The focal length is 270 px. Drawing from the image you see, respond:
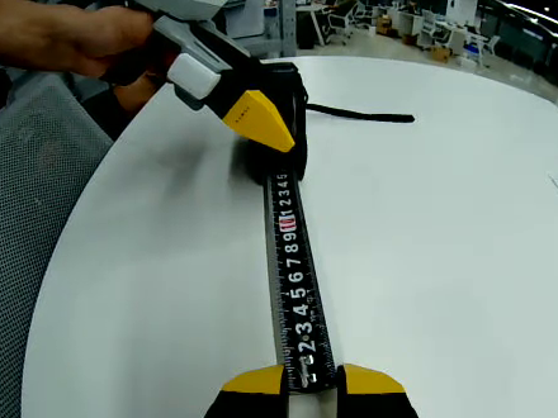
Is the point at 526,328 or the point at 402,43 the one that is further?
the point at 402,43

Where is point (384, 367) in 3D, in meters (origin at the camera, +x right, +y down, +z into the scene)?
(0.054, 0.084, 0.116)

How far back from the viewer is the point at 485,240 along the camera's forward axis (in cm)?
16.4

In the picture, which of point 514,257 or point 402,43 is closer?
point 514,257

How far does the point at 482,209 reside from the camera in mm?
186

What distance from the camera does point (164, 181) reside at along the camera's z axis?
0.242 m

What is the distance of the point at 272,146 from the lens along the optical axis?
18.6 cm

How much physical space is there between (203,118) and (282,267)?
0.261m

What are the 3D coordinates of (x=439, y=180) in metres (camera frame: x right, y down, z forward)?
(0.145, -0.029, 0.214)

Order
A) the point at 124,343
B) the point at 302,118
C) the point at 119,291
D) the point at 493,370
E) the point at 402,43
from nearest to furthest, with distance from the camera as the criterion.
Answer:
the point at 493,370, the point at 124,343, the point at 119,291, the point at 302,118, the point at 402,43

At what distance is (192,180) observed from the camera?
0.780 feet

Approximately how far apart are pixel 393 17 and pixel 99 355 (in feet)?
18.484

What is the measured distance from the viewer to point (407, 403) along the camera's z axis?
0.201ft

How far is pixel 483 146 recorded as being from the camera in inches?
10.14

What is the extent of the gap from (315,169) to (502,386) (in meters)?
0.223

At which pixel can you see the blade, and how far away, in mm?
(297, 280), 138 mm

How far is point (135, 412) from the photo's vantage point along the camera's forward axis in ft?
0.343

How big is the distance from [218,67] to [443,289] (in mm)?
207
